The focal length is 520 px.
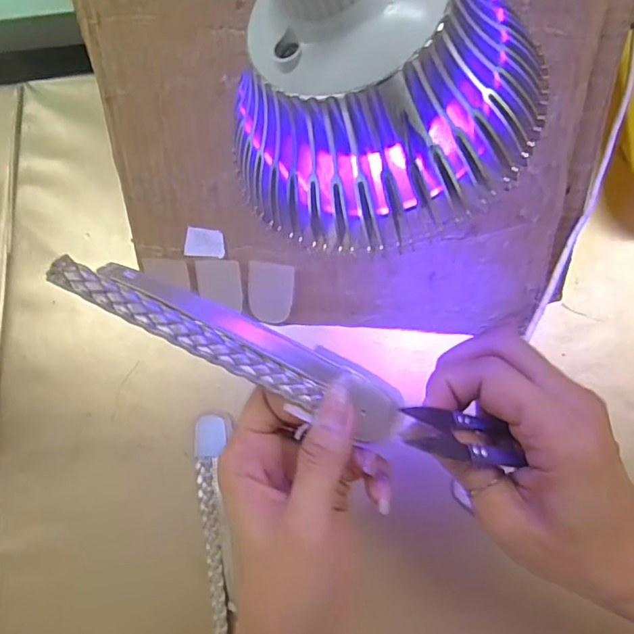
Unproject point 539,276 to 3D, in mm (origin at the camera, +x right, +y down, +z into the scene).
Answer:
(147, -27, 345)

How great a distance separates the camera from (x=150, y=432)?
0.397 metres

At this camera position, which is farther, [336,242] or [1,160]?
[1,160]

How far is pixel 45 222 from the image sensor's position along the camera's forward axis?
1.419 feet

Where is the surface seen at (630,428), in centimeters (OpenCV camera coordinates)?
(21.2, 7.5, 35.3)

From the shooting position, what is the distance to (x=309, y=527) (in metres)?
0.204

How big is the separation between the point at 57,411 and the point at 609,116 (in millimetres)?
432

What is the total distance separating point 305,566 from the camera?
0.204 meters

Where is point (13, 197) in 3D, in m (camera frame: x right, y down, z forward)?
(-0.256, -0.101, 0.441)

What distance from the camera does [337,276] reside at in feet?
1.216

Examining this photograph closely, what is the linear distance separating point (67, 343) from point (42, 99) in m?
0.217

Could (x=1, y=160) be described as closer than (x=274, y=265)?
No

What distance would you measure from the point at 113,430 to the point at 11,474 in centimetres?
8.8

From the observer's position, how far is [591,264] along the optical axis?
0.371 metres

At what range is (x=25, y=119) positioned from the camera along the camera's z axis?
0.449 meters

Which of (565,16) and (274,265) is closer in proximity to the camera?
(565,16)

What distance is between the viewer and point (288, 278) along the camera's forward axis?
37.1 cm

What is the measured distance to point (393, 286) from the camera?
14.46 inches

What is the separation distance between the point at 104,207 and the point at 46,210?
49mm

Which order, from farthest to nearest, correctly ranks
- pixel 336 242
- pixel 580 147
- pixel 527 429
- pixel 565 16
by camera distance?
pixel 580 147
pixel 565 16
pixel 527 429
pixel 336 242

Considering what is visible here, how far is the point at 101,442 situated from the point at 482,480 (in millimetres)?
298

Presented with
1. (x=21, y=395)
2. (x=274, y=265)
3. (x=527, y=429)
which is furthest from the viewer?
(x=21, y=395)

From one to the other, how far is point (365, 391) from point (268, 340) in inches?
1.86
